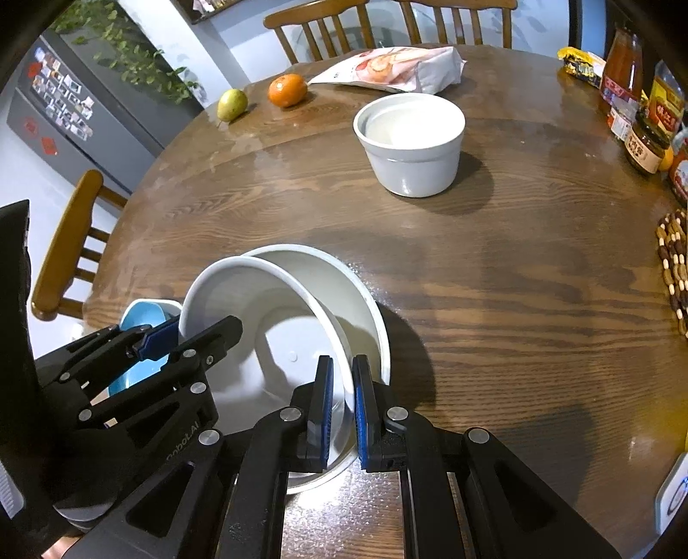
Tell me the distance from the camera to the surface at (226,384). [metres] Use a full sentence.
By my estimate, the surface at (226,384) is 0.159 meters from the camera.
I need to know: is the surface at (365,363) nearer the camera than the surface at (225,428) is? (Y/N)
Y
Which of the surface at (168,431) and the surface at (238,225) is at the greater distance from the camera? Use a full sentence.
Of the surface at (168,431) and the surface at (238,225), the one farther from the camera is the surface at (238,225).
